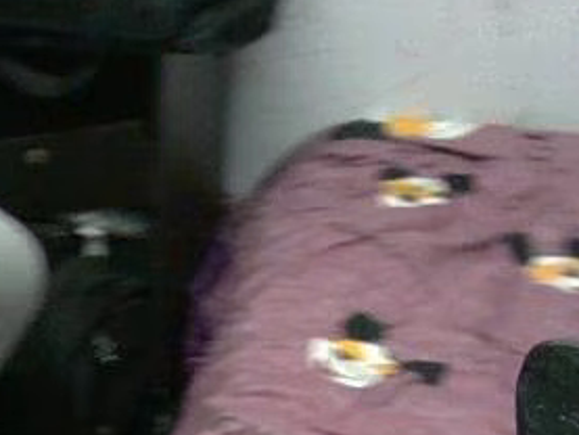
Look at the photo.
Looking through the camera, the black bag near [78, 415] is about 0.955 m away.
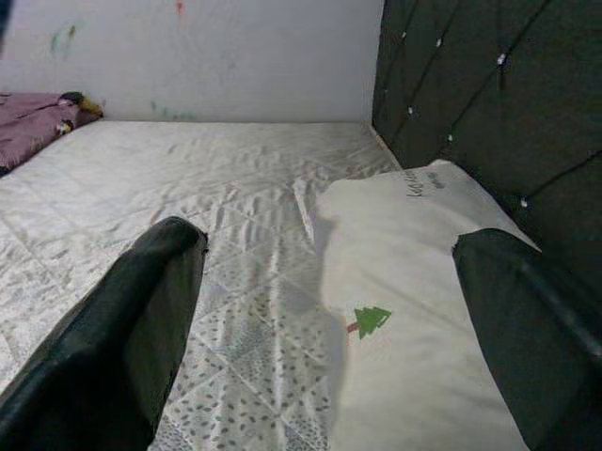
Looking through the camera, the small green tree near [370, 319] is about 0.443 m away.
